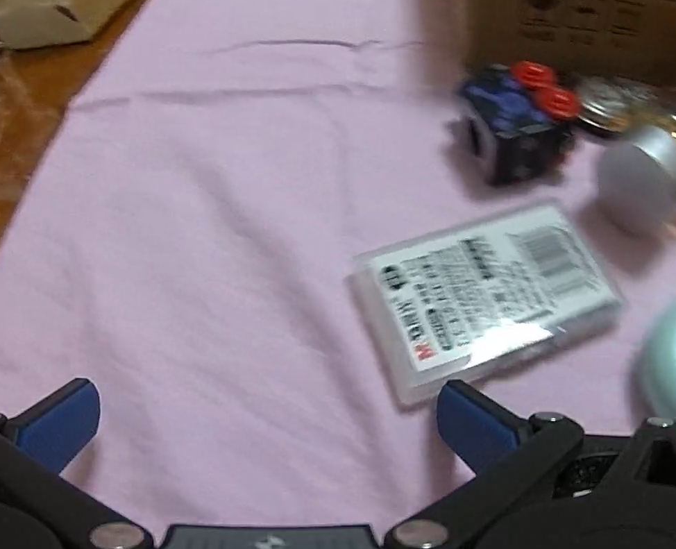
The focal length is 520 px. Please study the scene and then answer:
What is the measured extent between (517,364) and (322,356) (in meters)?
0.07

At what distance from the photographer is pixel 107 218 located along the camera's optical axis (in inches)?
8.18

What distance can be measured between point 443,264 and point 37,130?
237 millimetres

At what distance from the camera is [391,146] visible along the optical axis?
0.726 ft

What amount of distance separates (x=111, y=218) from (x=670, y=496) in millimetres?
217

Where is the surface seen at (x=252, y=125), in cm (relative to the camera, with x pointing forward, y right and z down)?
(23.5, -4.0, -7.1)

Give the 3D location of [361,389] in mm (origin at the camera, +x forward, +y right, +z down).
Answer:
(160, 8, 36)

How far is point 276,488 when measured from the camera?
143 mm

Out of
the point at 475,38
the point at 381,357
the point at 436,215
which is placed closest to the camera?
the point at 381,357

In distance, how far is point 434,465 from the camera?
0.474ft

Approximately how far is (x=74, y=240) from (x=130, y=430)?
94 millimetres

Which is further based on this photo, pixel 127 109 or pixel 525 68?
pixel 127 109

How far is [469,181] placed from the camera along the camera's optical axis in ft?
0.68

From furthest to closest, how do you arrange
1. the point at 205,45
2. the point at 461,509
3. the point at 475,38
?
the point at 205,45 → the point at 475,38 → the point at 461,509

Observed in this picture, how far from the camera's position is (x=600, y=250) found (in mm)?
185

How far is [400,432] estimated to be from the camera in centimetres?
15.1

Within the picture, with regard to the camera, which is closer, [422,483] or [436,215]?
[422,483]

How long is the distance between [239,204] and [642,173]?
0.16 meters

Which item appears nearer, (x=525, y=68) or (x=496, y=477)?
(x=496, y=477)

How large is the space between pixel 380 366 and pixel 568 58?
188 millimetres

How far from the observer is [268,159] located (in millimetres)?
221

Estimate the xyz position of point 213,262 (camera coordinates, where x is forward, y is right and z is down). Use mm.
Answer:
(191, -47, -5)

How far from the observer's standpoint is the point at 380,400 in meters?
0.16
